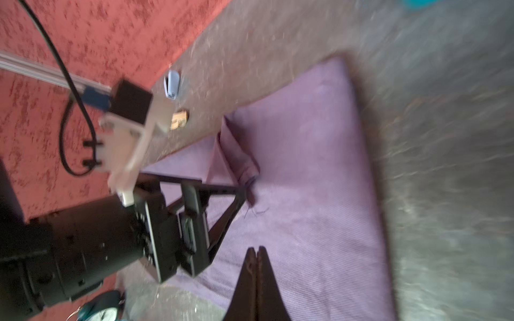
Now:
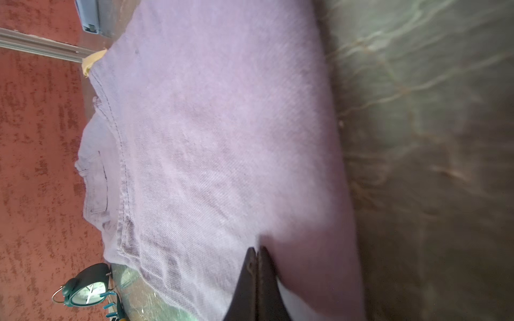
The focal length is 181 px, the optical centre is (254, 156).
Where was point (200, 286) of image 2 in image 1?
hidden
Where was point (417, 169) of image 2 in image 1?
[394, 208]
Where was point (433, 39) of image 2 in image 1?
[395, 162]
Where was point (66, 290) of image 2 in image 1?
[83, 312]
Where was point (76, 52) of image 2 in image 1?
hidden
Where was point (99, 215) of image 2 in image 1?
hidden
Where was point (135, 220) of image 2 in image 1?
hidden
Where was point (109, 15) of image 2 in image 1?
[193, 91]
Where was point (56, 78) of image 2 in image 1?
hidden
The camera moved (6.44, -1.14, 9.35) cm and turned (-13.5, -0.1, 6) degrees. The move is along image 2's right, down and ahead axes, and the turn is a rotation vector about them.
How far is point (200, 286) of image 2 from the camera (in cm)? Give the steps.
Same point in image 1: hidden, so can't triangulate
Depth by eye ≈ 12.7 cm
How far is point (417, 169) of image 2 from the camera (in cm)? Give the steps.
Same point in image 1: (394, 208)
Lens distortion: small
Corrected for the turn = (394, 208) rotated by (13.5, 0.1, -6) degrees = (393, 150)
Shift in x = 393 − 417 = -24 px
Pixels from centre = 393 − 254 = 139 px
Depth = (focal length × move right − pixels from centre × move ahead) / shift = (181 × 6.44 − 139 × 9.35) / (-24) = (1165.64 − 1299.65) / (-24) = -134.01 / (-24) = 5.6 cm
